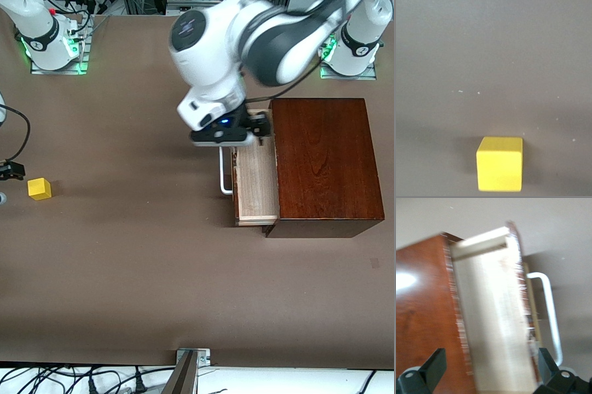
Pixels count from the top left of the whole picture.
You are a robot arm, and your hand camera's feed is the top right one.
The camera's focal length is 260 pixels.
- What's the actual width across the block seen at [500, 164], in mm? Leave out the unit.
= 51
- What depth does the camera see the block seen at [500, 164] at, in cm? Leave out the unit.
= 28.3
